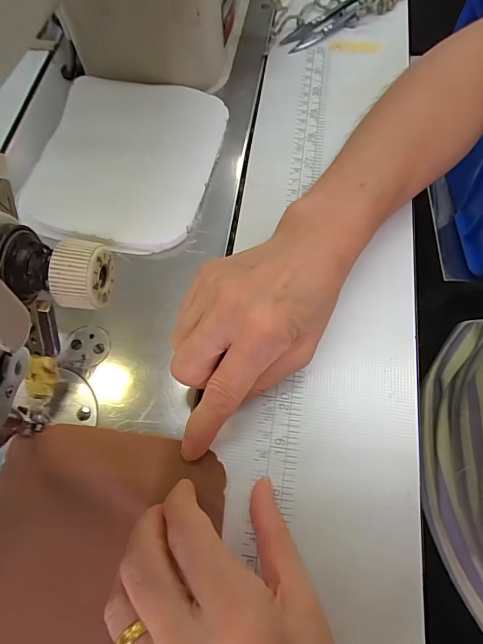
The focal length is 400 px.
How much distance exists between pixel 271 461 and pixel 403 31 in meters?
0.389

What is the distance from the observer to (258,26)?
1.169 ft

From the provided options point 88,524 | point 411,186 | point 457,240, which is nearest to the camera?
point 88,524

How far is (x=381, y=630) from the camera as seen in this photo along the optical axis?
0.617 ft

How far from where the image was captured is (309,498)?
20.9 cm

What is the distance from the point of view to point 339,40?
34.7cm

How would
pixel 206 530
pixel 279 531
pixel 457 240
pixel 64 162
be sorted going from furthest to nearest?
1. pixel 457 240
2. pixel 64 162
3. pixel 279 531
4. pixel 206 530

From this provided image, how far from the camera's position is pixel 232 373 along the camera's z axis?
0.185 meters

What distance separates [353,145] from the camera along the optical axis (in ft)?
0.821

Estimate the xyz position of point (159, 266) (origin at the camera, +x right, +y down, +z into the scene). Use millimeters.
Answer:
(-54, -37, 267)

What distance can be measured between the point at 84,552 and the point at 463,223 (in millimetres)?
583

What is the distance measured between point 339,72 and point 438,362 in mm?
271

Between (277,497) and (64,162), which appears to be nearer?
(277,497)

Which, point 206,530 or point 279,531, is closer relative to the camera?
point 206,530

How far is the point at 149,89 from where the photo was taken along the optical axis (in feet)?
0.998

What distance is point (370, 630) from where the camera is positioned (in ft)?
0.615

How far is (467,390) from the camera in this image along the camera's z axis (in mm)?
300

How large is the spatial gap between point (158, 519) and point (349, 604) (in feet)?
0.332

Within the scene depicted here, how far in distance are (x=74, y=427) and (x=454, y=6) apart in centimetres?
152.6

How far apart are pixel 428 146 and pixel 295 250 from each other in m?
0.118

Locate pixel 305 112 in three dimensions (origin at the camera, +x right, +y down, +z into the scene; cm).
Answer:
(5.0, -16.4, 31.4)

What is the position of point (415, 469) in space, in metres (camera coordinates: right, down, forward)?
(0.094, 0.079, 0.216)

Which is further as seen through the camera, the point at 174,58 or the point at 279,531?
the point at 174,58
